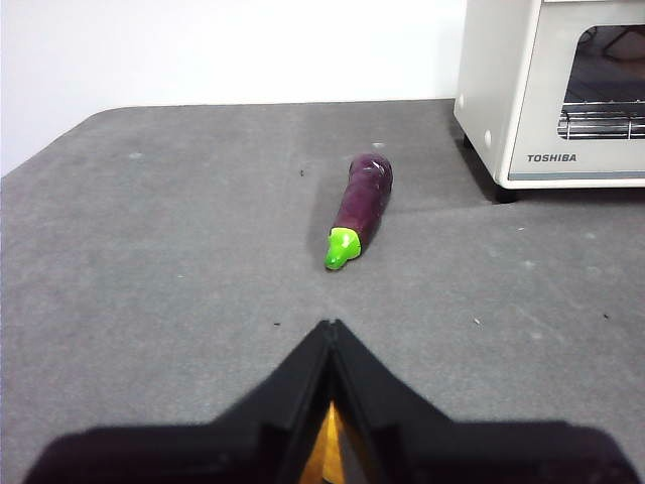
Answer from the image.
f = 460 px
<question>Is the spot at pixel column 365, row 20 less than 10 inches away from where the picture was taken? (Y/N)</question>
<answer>N</answer>
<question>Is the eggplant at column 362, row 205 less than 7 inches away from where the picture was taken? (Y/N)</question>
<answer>N</answer>
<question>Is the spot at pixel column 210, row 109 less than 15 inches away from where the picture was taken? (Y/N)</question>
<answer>N</answer>
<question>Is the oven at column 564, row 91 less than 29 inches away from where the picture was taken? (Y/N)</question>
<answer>Y</answer>
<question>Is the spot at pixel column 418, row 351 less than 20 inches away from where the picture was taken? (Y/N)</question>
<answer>Y</answer>
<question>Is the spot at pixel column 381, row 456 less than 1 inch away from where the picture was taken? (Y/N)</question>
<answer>N</answer>
